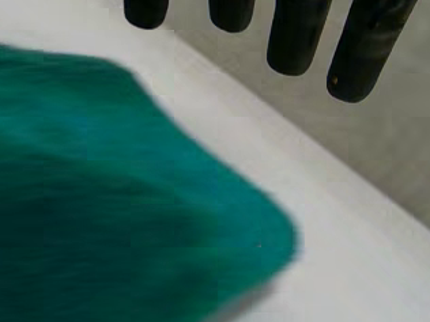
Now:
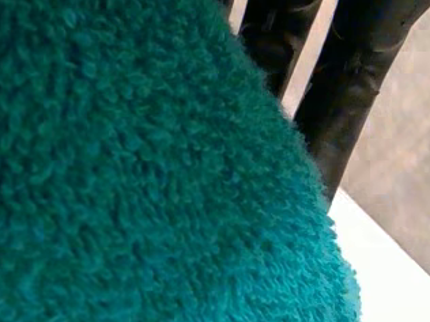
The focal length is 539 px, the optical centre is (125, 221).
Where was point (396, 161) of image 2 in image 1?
[424, 159]
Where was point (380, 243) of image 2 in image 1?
[418, 234]
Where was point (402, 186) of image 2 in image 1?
out of view
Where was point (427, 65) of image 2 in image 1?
out of view
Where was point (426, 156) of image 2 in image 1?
out of view
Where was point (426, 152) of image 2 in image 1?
out of view
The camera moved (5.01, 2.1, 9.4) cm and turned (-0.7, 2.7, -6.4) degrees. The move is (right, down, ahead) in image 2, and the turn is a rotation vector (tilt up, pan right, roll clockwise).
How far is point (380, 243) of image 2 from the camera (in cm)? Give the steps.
Match in image 1: (418, 234)
Lens distortion: small
Corrected for the turn = (418, 234) rotated by (0.7, -2.7, 6.4) degrees = (383, 258)
Disparity in y = 258 − 243 = 15 px
Pixels from centre = 258 − 221 = 37 px
Depth = (focal length × move down − pixels from centre × move ahead) ÷ disparity = (539 × 2.1 − 37 × 9.4) ÷ 15 = (1131.9 − 347.8) ÷ 15 = 784.1 ÷ 15 = 52.3 cm
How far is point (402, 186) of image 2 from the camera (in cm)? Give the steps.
Match in image 1: out of view, so can't triangulate
Depth ≈ 56.0 cm
